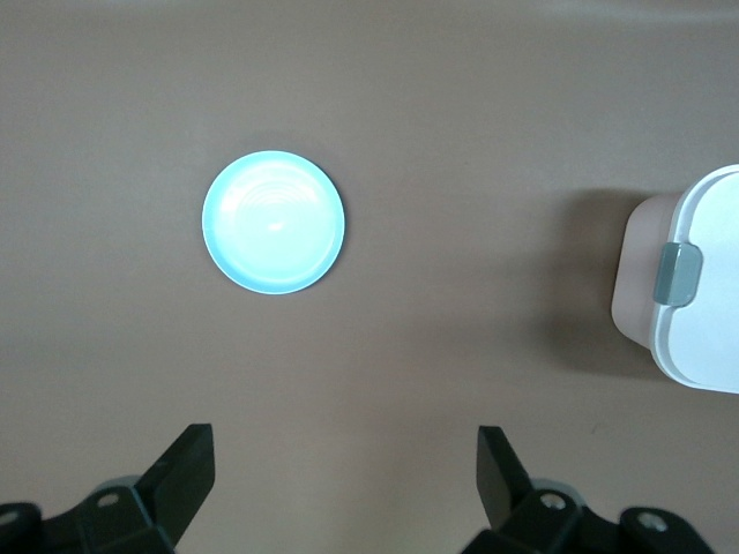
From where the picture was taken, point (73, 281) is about 604 mm away.
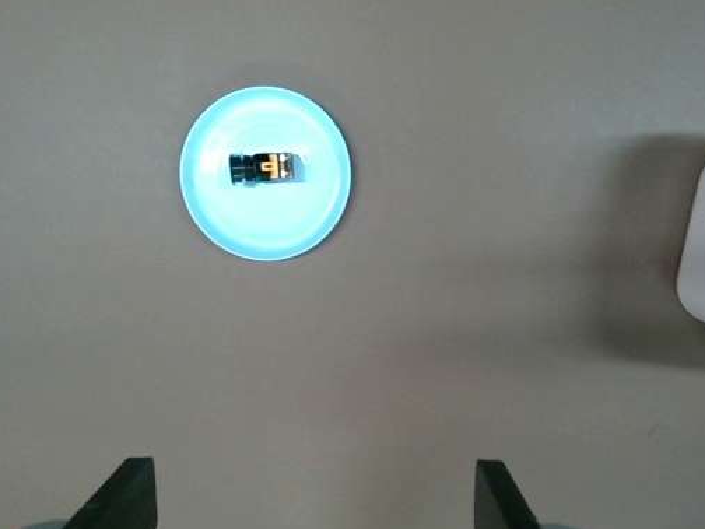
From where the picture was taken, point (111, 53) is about 592 mm away.
